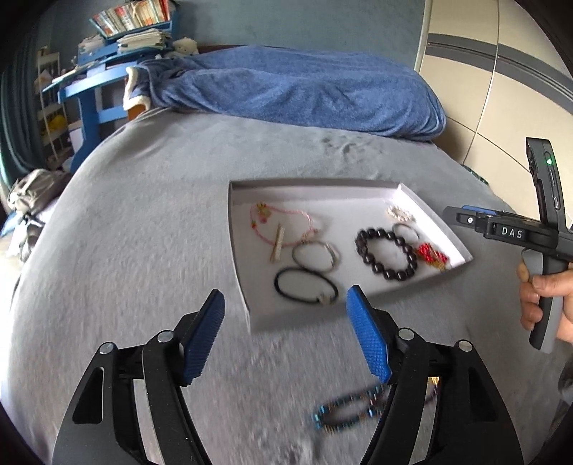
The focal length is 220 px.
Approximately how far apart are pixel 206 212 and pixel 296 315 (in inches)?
7.30

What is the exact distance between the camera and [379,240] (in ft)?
0.891

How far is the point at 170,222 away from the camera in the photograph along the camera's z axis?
25.0 cm

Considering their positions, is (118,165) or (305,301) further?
(118,165)

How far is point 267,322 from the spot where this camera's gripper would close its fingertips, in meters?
0.039

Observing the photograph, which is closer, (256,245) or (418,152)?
(256,245)

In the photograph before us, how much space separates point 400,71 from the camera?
74.3 centimetres

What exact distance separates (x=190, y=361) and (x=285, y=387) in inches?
4.06

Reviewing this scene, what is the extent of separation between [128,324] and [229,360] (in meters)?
0.096

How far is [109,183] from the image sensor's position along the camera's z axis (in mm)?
283

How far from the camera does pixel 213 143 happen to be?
45.0 cm

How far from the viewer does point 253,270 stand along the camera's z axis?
212mm

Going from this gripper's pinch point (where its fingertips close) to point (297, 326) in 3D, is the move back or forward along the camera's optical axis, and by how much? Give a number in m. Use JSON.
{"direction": "forward", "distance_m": 0.044}

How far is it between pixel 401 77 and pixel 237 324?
1.107 meters

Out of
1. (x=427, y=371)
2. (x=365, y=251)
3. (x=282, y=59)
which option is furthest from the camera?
(x=282, y=59)

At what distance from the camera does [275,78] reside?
2.237 ft

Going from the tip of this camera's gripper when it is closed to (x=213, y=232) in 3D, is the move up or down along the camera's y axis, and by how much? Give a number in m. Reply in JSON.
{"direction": "up", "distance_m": 0.039}

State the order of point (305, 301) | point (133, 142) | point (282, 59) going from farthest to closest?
point (282, 59)
point (133, 142)
point (305, 301)

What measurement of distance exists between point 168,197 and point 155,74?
697 mm

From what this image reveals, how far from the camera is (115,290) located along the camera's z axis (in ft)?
0.539

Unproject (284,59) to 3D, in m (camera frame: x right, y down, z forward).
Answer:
(-0.010, -0.802, 0.761)

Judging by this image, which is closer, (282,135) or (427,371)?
(427,371)

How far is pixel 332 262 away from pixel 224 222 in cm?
13.6

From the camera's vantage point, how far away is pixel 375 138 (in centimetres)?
70.5

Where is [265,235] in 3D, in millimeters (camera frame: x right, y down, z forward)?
(-24, -1, 252)

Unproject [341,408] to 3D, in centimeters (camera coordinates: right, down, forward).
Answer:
(4.2, 13.0, 12.5)

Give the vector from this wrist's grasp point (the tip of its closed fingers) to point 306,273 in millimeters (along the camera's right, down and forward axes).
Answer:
(20, 3, 87)
